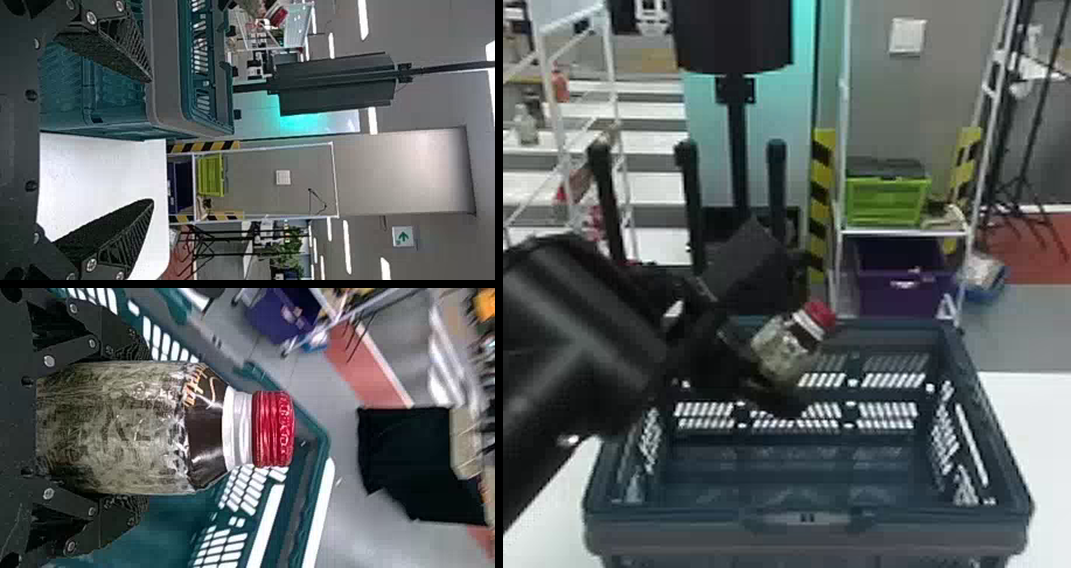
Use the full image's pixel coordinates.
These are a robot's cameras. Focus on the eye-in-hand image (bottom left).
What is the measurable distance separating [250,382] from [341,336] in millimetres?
2738

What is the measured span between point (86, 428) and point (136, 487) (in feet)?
0.125

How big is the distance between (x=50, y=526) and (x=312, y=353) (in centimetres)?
242.5

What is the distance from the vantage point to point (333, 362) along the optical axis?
2.538m

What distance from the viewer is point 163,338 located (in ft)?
0.989

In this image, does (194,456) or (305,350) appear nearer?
(194,456)

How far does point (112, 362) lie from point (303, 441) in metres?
0.320

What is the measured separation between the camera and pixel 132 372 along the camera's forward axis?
132 millimetres

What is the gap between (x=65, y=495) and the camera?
0.107 metres

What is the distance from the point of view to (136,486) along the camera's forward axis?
12.8 cm

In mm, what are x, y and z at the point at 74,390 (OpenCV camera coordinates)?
(-89, -19, 129)

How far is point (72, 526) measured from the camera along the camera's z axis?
0.120m

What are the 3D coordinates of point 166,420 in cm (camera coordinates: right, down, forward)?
(-3.8, -0.3, 11.7)

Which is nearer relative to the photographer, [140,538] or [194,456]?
[194,456]

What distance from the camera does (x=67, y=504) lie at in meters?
0.108

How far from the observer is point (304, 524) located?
0.322m

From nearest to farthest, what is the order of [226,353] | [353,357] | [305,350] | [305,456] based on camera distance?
1. [226,353]
2. [305,456]
3. [305,350]
4. [353,357]

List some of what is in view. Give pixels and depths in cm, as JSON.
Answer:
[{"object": "bottle", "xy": [117, 428], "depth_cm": 11.9}]
